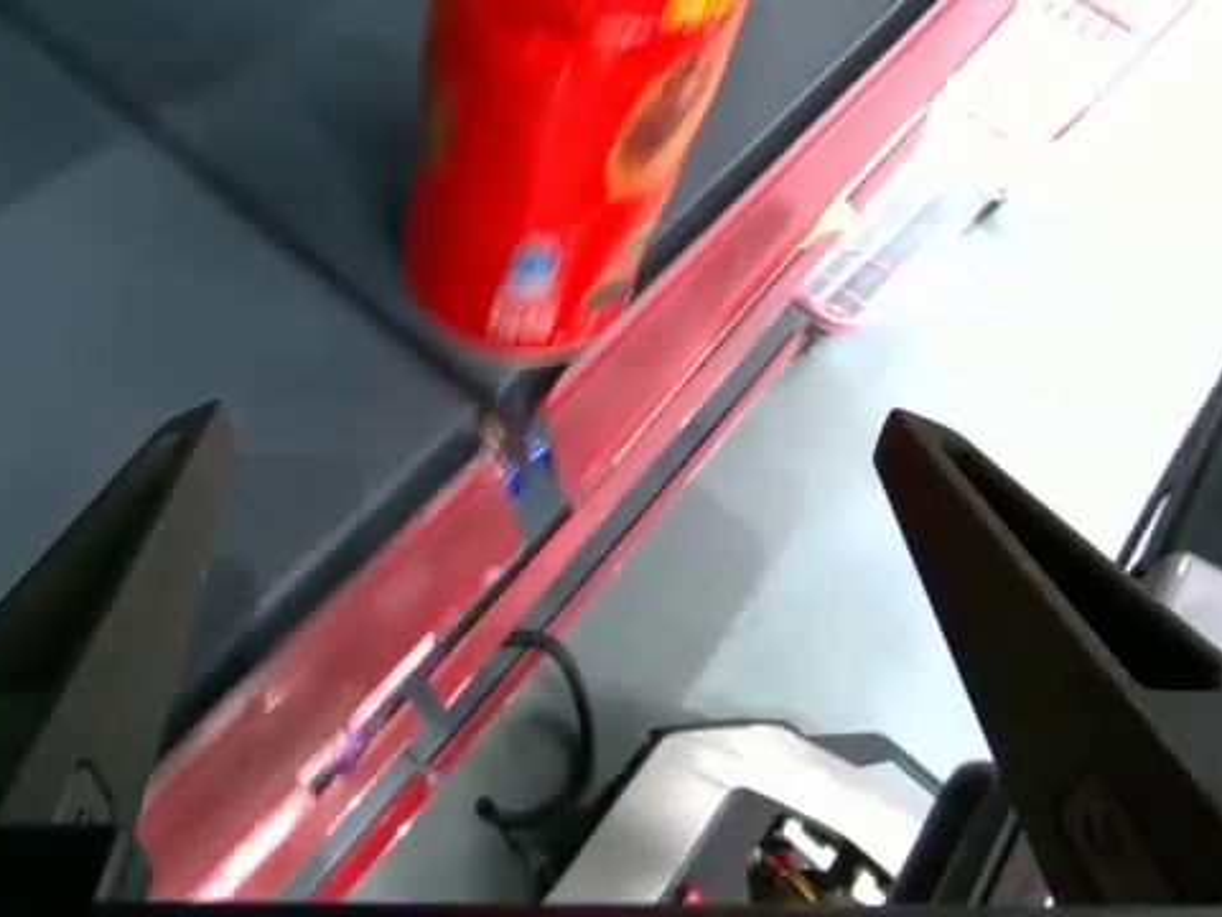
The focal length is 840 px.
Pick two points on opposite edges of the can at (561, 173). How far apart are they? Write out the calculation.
Real size ≈ 5.6 cm
Edge pixels: (421, 158), (672, 186)
Apparent size = √((672 - 421)² + (186 - 158)²) = 253 px
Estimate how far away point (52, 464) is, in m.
0.198
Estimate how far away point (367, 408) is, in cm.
21.4
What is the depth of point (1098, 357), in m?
1.437
